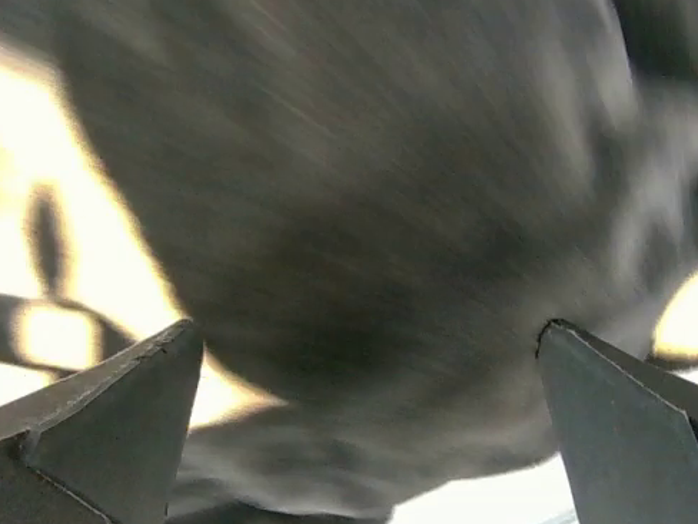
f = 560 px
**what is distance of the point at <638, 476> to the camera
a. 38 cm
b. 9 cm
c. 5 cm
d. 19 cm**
b.

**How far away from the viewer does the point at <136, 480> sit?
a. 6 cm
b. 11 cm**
b.

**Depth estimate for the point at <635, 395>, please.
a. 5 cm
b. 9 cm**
b.

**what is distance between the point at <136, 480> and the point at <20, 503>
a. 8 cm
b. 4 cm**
b.

